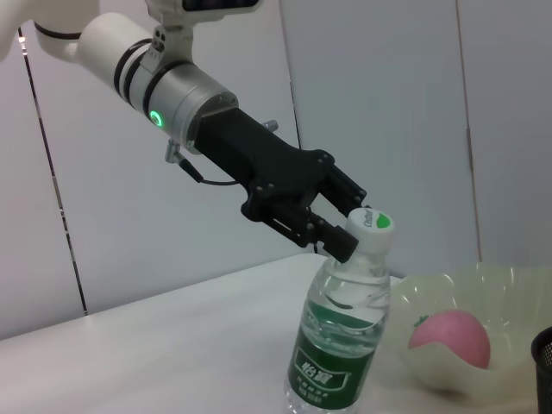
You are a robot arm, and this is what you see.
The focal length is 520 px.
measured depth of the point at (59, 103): 29.8 inches
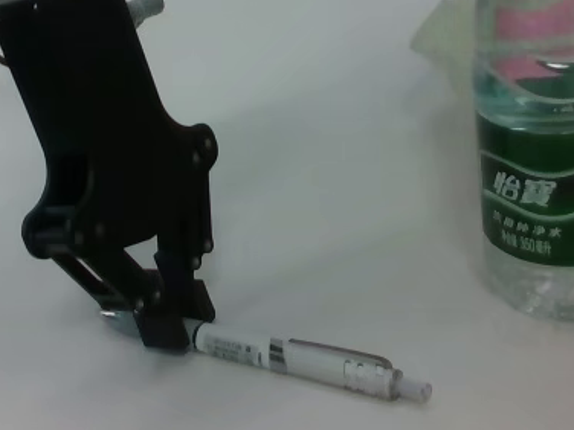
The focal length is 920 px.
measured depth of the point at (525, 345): 13.8 inches
